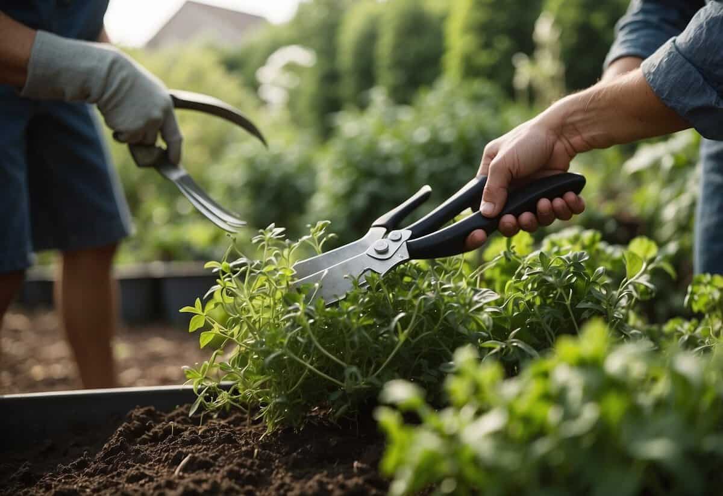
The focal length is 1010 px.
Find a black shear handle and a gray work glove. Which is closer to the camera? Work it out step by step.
Black shear handle: pixel (478, 221), depth ≈ 94.8 cm
Gray work glove: pixel (104, 89), depth ≈ 116.5 cm
Compare the depths: 94.8 < 116.5
Closer: black shear handle
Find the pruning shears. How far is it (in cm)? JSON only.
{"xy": [419, 235], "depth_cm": 94.0}
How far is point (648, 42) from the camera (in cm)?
118.9
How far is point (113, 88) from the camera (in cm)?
115.8
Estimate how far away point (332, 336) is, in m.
0.858
